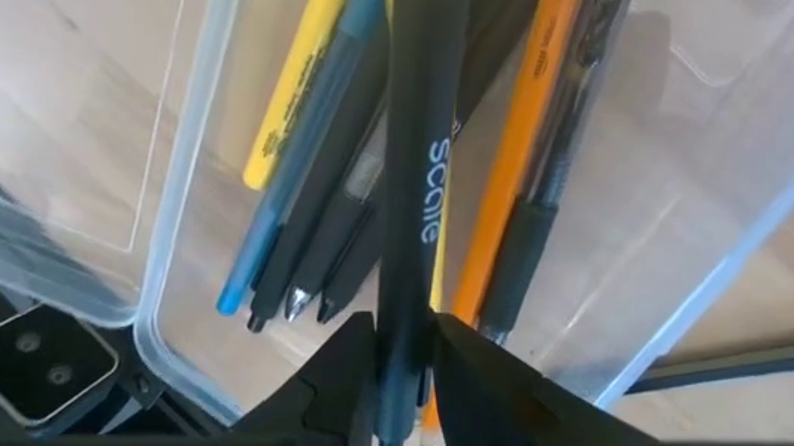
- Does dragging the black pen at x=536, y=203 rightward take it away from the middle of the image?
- yes
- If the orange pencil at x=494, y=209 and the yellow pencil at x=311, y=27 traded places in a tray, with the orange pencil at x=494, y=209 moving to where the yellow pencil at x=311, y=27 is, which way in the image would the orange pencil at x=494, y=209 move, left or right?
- left
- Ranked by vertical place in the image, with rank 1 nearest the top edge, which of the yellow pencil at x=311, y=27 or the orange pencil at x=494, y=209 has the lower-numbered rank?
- the yellow pencil
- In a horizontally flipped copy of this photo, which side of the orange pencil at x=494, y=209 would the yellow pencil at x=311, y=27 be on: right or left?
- right
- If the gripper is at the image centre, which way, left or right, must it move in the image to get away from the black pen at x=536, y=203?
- left
